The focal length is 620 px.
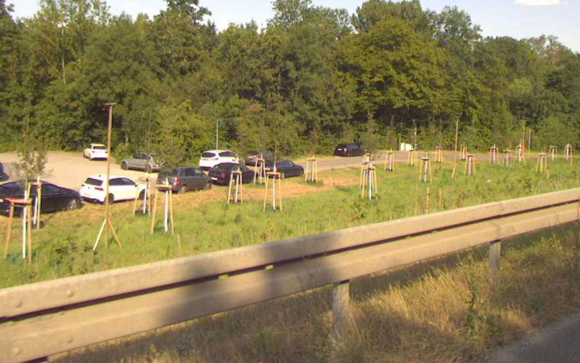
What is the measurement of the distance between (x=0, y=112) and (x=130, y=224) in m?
39.7

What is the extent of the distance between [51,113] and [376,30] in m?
41.3

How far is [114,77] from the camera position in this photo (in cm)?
5375

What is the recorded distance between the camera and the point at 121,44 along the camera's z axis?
56.5 meters

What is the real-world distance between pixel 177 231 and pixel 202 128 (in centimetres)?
3142

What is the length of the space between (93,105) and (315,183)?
2442cm

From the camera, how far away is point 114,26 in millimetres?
53944

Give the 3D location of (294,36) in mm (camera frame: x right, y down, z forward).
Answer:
(445, -14769, 64421)

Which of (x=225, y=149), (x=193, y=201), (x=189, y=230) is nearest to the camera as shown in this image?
(x=189, y=230)

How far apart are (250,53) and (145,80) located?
11.2 metres

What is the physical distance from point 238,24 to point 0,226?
41829mm

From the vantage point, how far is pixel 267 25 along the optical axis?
70.2 meters

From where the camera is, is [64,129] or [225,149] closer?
[225,149]

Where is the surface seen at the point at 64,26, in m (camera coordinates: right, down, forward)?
(-23.01, -15.14, 60.23)

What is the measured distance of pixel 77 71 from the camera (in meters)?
57.7

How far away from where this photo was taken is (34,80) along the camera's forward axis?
63.4 m

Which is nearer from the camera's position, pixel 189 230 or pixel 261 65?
pixel 189 230

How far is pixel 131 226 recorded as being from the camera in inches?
917

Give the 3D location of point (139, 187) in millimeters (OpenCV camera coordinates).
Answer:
(-7377, 290, 29862)

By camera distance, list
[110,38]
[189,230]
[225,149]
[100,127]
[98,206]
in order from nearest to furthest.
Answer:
[189,230] → [98,206] → [225,149] → [110,38] → [100,127]

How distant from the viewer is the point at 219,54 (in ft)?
210

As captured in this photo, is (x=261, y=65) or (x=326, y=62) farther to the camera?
(x=326, y=62)

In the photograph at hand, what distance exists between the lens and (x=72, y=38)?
203 feet
